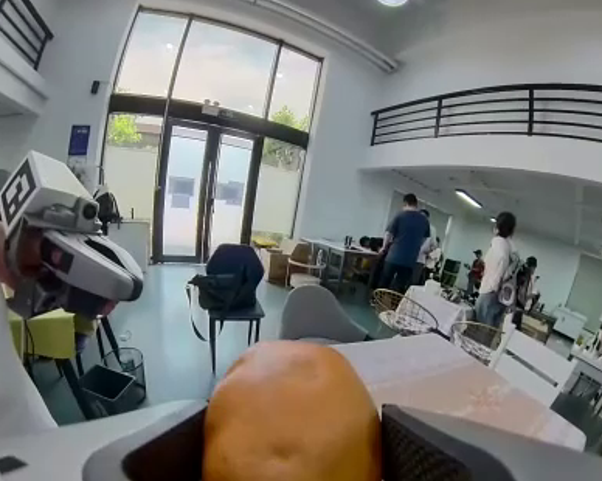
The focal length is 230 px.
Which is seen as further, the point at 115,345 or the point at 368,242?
the point at 368,242

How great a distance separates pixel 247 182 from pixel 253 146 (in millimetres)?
645

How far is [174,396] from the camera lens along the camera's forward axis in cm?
110.6

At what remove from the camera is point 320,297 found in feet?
3.75

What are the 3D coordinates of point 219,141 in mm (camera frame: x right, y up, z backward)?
(-1355, 1703, -3855)

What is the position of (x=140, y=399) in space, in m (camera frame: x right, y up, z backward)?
(-0.951, -0.874, -0.989)

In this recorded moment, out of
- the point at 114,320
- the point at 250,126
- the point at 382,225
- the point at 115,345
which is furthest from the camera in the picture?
the point at 382,225

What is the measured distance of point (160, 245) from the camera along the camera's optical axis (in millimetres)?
3581

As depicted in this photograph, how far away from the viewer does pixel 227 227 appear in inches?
163.40

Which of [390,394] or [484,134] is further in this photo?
[484,134]

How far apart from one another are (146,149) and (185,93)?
1.09 metres

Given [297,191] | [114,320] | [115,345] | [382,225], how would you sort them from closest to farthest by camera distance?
[115,345], [114,320], [297,191], [382,225]

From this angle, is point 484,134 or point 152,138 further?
point 152,138

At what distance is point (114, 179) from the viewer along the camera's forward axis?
311.6 cm

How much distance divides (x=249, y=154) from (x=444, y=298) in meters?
3.78

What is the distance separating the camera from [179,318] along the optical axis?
2.06 meters

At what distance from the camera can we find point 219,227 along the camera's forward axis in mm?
4085

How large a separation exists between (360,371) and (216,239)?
3.93 metres

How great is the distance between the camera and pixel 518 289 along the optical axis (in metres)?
1.48

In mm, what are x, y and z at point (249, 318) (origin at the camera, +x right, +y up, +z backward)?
(-352, -515, -1476)

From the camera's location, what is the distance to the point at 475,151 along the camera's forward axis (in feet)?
9.50

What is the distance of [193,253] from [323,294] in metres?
3.40

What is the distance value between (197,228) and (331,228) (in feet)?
8.46
